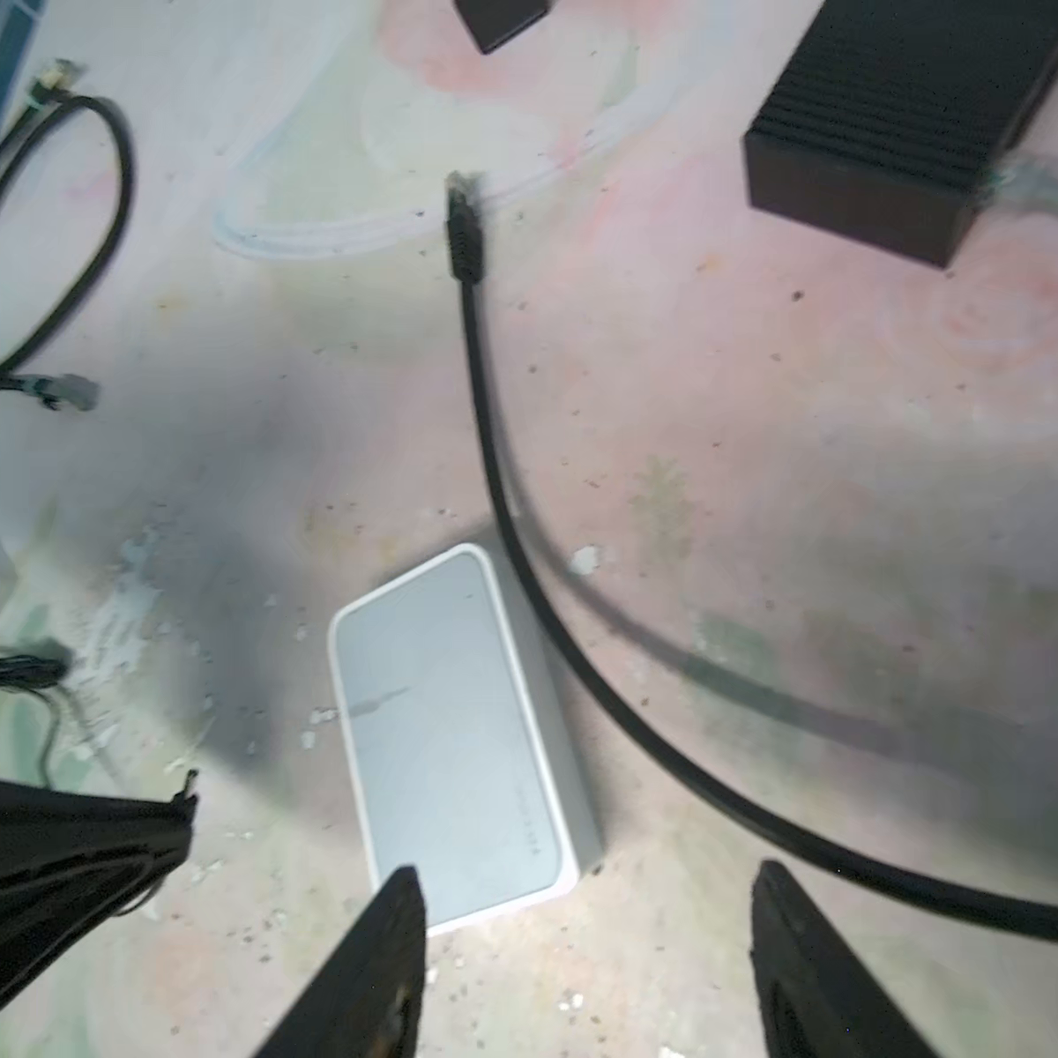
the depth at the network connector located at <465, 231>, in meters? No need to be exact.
0.24 meters or so.

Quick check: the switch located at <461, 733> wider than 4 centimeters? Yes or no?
yes

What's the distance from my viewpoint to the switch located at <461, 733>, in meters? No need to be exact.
The depth is 0.19 meters.

